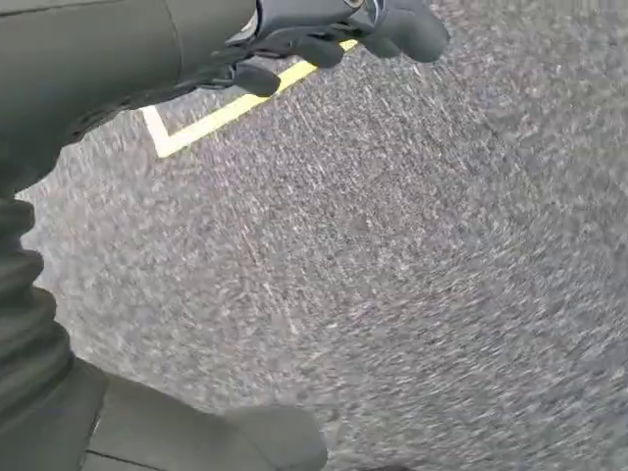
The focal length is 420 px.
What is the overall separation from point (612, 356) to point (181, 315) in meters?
0.488

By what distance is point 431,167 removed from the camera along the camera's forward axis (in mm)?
487

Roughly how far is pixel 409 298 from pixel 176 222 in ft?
1.061

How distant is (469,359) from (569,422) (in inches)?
4.30

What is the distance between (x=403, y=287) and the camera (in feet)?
1.543

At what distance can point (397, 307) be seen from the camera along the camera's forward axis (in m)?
0.468

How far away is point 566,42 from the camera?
468 mm

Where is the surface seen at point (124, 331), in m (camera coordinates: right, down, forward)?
(-0.250, 0.127, 0.565)

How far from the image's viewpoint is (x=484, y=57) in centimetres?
49.3

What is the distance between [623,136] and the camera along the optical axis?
43.2 centimetres

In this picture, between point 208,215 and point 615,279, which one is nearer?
point 615,279

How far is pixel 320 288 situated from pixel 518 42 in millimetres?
375

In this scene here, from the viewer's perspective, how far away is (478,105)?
485 mm

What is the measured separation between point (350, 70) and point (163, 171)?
0.290 metres

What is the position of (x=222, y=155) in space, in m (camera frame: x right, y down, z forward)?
(-0.122, -0.108, 0.572)

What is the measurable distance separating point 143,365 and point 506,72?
0.575 metres

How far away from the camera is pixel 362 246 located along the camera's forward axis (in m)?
0.493

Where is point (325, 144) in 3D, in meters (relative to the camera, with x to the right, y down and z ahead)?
(0.015, -0.114, 0.531)

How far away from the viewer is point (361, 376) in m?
0.466
